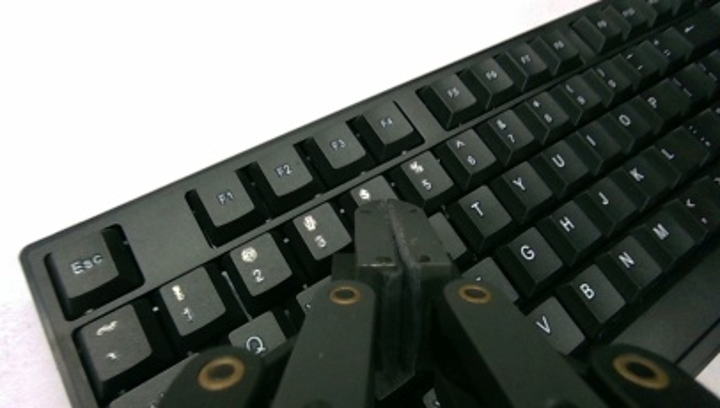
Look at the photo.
1. I need to know: is the spot at pixel <660, 293> over 80 millimeters from the camera?
Yes.
2. Work out which of the spot at pixel <559, 291> and the spot at pixel <314, 320> is closer to the camera.
The spot at pixel <314, 320>.
3. Range to the keyboard near <527, 171>? (in millimeters) A rough figure will do.
About 128 millimeters.
4. From the camera, how far is the spot at pixel <683, 188>? (in millimeters) A rough figure will do.
About 140 millimeters.
